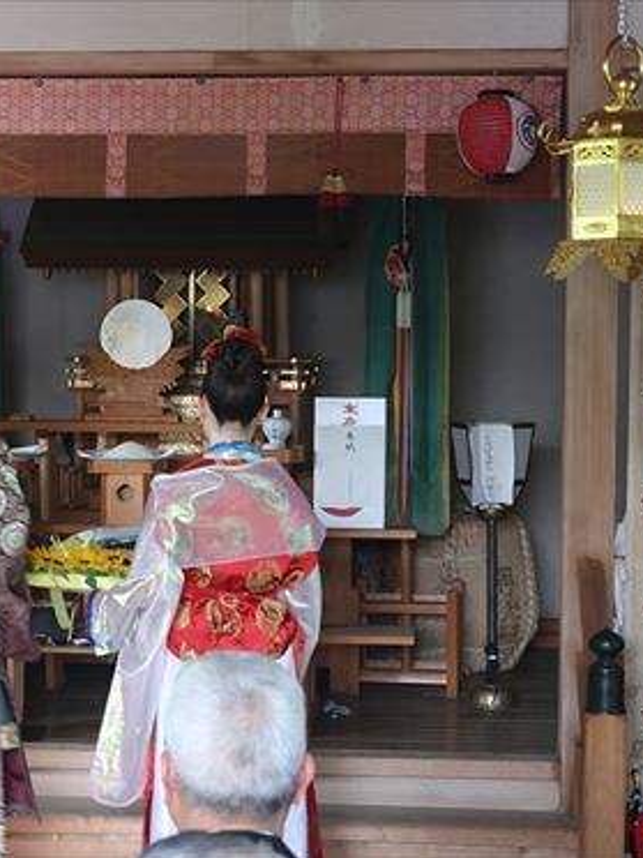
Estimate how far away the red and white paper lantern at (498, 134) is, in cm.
524.2
